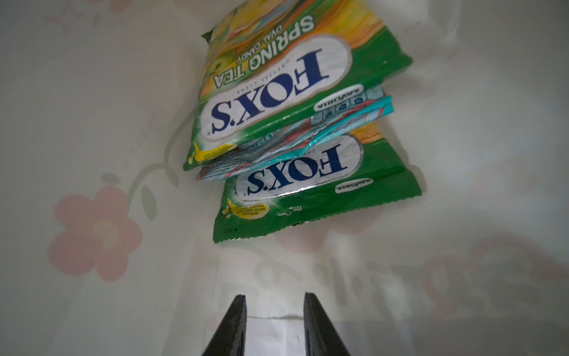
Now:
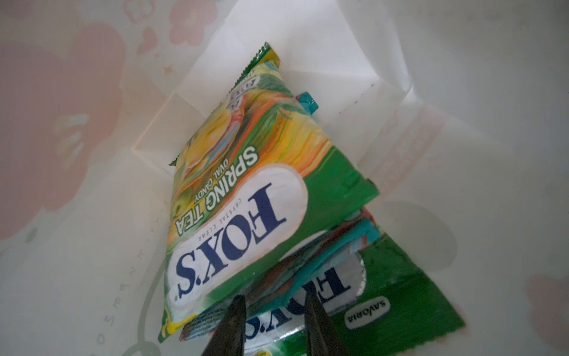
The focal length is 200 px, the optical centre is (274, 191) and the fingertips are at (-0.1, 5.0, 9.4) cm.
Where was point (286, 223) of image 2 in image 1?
[328, 79]
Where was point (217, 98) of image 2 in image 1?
out of view
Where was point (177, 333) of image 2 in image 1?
[199, 168]
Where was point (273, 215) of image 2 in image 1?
[318, 72]
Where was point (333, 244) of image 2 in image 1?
[354, 113]
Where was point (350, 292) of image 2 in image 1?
[345, 171]
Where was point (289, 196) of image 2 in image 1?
[335, 61]
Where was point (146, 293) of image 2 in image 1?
[170, 137]
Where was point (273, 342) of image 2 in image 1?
[272, 198]
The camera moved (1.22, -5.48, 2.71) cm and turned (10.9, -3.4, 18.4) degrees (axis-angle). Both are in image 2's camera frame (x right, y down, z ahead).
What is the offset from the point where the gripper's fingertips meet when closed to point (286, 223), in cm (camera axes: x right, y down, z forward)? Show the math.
In image 1: (328, 79)
Lens distortion: small, but non-square pixels can throw off triangulation
Depth by eye ≈ 8.9 cm
Right of the camera = (x - centre x) · depth / focal length = (286 - 274) · 8.9 / 200 = 0.5 cm
Down from the camera = (y - centre y) · depth / focal length = (223 - 191) · 8.9 / 200 = 1.4 cm
Offset = (right, down, depth) - fingertips = (0.5, 1.4, 8.9) - (-0.1, 5.0, 9.4) = (0.6, -3.6, -0.5) cm
Between the fingers? no
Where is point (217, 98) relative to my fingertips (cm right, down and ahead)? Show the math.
In image 1: out of view, so can't triangulate
Depth by eye ≈ 16.6 cm
Right of the camera ≈ -4.7 cm
Down from the camera ≈ -7.3 cm
Offset = (right, down, depth) - fingertips = (-4.7, -7.3, 16.6) - (-0.1, 5.0, 9.4) = (-4.6, -12.3, 7.2) cm
Between the fingers? no
